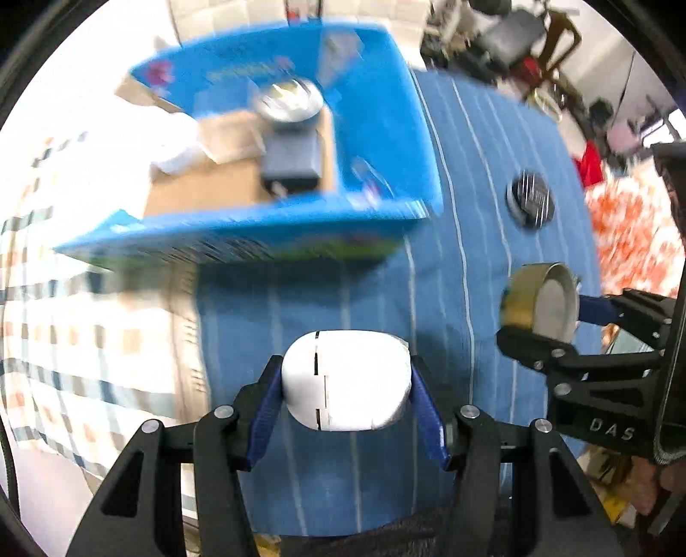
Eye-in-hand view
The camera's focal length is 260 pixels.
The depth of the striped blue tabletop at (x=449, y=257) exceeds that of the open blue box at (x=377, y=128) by 2.7 inches.
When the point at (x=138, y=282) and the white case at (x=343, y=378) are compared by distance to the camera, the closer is the white case at (x=343, y=378).
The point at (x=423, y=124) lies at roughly 6.8 inches from the camera.
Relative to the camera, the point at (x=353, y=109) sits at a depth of 10.0 inches.
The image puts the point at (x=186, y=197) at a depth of 10.6 inches.
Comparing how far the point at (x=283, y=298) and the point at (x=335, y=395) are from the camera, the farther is the point at (x=283, y=298).
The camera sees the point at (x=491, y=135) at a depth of 12.5 inches.
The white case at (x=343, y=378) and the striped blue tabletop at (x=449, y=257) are 9.4 inches apart.
